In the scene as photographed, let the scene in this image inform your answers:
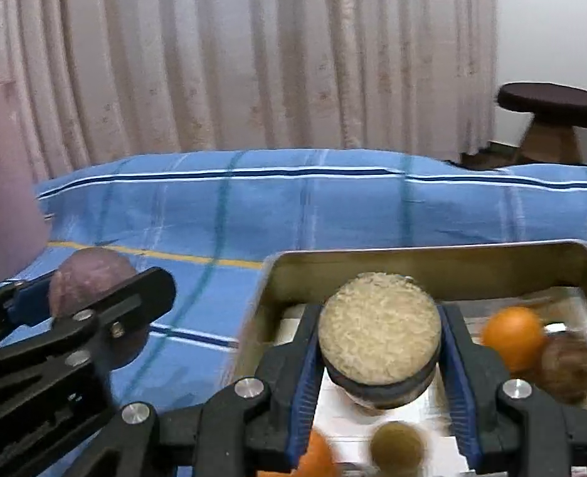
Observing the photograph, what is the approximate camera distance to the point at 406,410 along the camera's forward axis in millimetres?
174

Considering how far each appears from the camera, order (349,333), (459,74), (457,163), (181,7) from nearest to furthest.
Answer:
1. (349,333)
2. (181,7)
3. (459,74)
4. (457,163)

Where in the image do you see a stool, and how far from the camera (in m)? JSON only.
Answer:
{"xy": [552, 110], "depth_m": 1.405}

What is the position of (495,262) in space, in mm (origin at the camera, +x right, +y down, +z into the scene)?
(121, 16, 209)

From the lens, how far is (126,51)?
0.91 m

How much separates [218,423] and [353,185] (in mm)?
236

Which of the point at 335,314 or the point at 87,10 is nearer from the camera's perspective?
the point at 335,314

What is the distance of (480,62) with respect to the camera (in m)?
1.89

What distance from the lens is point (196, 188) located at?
344mm

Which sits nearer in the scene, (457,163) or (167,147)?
(167,147)

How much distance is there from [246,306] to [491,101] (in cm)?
239.3

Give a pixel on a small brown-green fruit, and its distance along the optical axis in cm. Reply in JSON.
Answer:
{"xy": [396, 441], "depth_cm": 13.9}

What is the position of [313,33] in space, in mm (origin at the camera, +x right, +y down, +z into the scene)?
(41, -697, 1188)

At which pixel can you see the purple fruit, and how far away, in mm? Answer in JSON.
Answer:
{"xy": [89, 285], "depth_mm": 132}

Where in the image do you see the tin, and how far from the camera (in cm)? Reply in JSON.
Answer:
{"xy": [425, 254], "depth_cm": 21.5}

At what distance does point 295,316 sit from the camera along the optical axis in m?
0.24

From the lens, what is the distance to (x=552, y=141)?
4.996 ft

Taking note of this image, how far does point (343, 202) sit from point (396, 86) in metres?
1.49

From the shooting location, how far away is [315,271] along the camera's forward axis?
0.24m

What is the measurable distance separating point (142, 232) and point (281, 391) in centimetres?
31.1

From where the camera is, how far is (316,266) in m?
0.23
